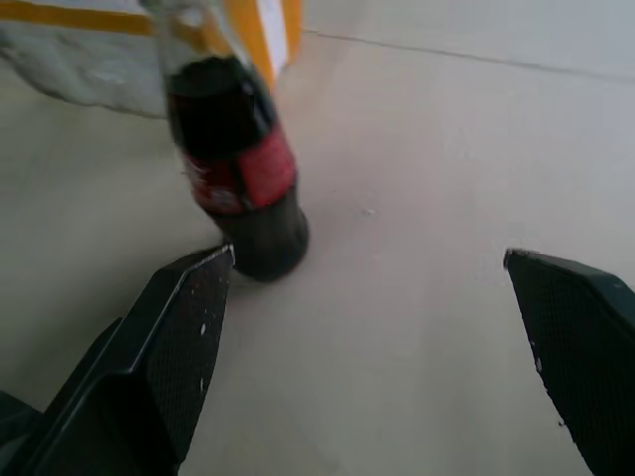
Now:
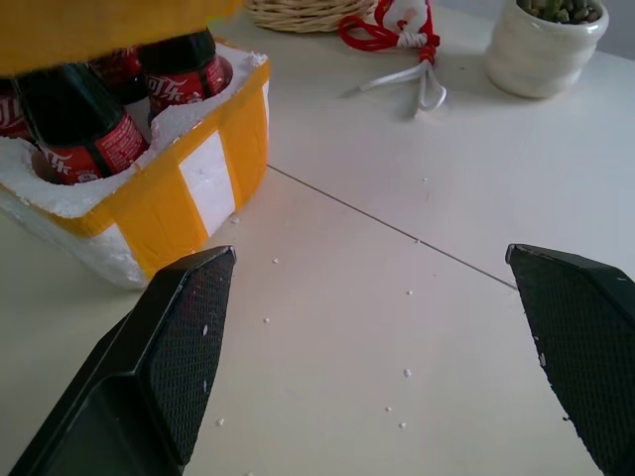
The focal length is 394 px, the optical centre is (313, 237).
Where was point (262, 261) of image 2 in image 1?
[320, 94]
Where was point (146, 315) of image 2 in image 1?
on the gripper
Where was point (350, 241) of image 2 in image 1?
[387, 67]
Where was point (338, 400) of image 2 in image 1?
[415, 159]
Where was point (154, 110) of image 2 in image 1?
out of view
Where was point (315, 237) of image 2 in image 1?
[357, 71]
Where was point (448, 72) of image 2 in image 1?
out of view
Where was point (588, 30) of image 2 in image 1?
out of view
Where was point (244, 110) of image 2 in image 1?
out of view
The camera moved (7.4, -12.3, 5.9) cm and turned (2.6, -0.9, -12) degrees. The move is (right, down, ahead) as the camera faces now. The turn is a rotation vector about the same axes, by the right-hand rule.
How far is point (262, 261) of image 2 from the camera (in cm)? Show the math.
Match in image 1: (320, 94)
Lens distortion: small
Corrected for the turn = (320, 94) rotated by (-2.6, 0.9, 12) degrees = (353, 119)
Disparity in y = 119 - 261 = -142 px
Pixels from centre = 119 - 237 = -118 px
Depth = (focal length × move down - pixels from centre × move ahead) / disparity = (394 × (-12.3) - (-118) × 5.9) / (-142) = (-4846.2 - (-696.2)) / (-142) = -4150 / (-142) = 29.2 cm
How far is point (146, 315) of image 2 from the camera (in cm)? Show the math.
Match in image 1: it moves with the camera, so can't triangulate
Depth ≈ 6.5 cm
